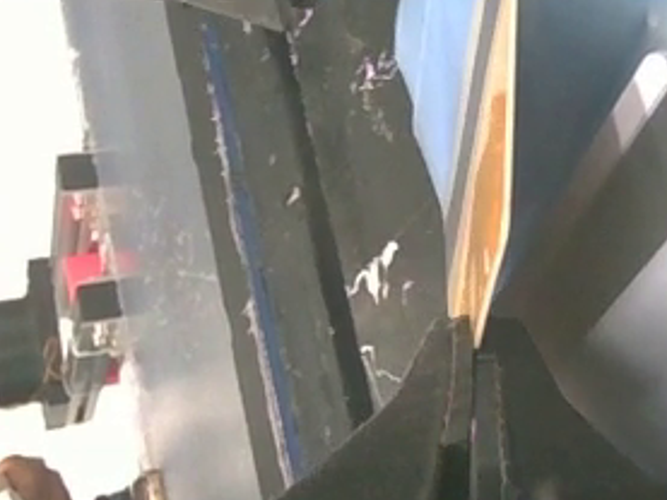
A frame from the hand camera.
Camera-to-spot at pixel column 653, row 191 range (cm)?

The camera sees the spot at pixel column 653, row 191 at a depth of 12.3 centimetres.

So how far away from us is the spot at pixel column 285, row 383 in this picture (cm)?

The distance from the camera to the spot at pixel column 285, row 383 is 38.3 centimetres.

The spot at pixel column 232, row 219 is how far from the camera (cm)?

Relative to the camera, the spot at pixel column 232, row 219 sits at a depth of 41.0 centimetres.

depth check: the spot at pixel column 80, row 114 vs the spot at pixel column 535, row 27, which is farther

Comparing the spot at pixel column 535, row 27 and the spot at pixel column 80, row 114, the more distant object is the spot at pixel column 80, row 114.

